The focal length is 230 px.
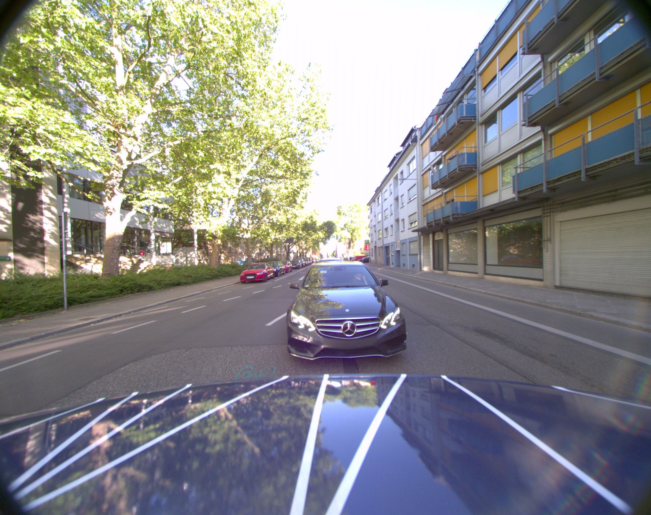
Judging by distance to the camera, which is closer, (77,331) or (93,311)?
(77,331)

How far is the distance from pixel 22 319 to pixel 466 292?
51.3 ft

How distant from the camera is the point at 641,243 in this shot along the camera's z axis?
21.0 ft

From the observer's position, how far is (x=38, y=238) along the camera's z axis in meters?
13.2

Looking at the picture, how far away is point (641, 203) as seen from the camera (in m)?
6.39

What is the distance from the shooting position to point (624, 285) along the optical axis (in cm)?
679

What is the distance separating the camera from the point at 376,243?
141 feet

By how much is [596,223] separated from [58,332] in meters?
16.2

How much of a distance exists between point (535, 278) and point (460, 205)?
5202 millimetres

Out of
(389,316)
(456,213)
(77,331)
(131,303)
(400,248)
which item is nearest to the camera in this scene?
(389,316)

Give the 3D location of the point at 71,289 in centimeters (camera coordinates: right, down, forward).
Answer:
(-924, 107, 827)

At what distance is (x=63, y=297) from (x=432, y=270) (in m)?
21.0

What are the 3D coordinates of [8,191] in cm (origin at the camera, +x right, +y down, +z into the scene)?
(-1667, -355, 1196)

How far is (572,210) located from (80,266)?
2617 cm

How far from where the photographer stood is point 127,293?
9.97m

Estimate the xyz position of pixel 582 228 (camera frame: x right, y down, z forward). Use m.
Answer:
(8.83, -1.08, 7.91)

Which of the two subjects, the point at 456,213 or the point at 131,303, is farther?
the point at 456,213

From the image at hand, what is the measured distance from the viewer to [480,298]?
358 inches

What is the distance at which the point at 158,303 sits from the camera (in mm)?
9547

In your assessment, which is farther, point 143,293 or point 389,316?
point 143,293

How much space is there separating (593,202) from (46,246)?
1029 inches

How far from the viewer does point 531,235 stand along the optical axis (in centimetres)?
1667

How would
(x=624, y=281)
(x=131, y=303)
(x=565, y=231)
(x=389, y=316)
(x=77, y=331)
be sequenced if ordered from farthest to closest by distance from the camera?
(x=131, y=303) > (x=565, y=231) > (x=624, y=281) > (x=77, y=331) > (x=389, y=316)
